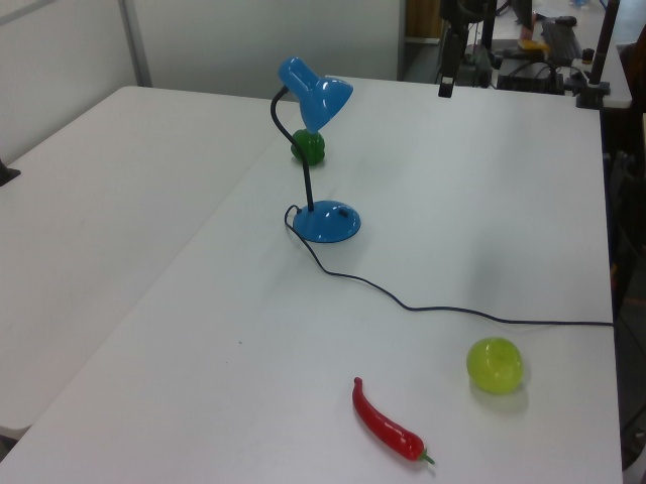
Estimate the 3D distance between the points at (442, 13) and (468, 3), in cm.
4.5
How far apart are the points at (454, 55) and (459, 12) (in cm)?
6.6
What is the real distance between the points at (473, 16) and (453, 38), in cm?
5.1
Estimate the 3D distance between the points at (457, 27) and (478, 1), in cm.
4.8
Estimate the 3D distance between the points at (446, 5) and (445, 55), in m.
0.078
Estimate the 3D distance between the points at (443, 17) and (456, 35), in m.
0.046
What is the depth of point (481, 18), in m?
0.959
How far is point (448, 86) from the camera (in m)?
0.991
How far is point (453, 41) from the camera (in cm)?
94.0
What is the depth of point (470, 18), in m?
0.949
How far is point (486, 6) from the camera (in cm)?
95.3
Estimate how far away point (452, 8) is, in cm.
94.6
